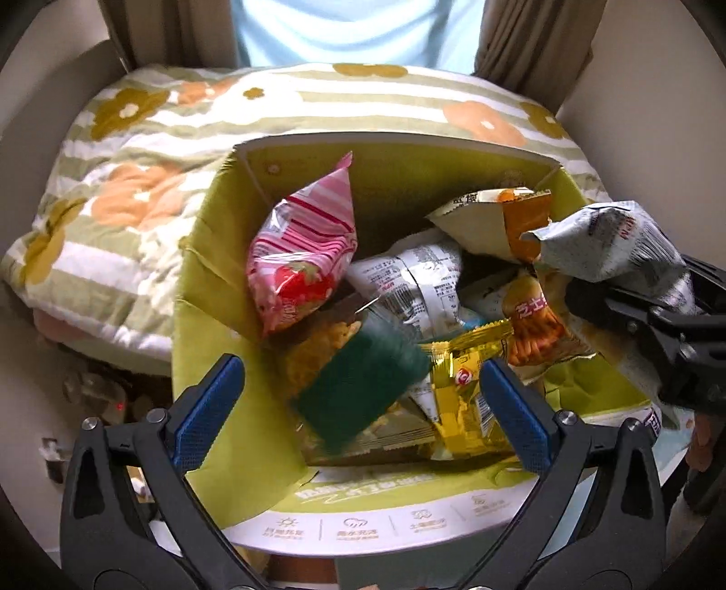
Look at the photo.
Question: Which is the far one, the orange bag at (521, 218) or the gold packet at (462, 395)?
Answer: orange bag

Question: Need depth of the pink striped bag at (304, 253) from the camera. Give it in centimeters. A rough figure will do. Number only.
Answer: 16

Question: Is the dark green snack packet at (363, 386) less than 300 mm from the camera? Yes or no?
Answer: yes

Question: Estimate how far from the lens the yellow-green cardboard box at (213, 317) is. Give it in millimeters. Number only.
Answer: 152

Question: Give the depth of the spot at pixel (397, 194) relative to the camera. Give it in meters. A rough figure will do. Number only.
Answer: 0.24

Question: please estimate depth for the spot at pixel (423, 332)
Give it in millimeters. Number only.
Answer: 183

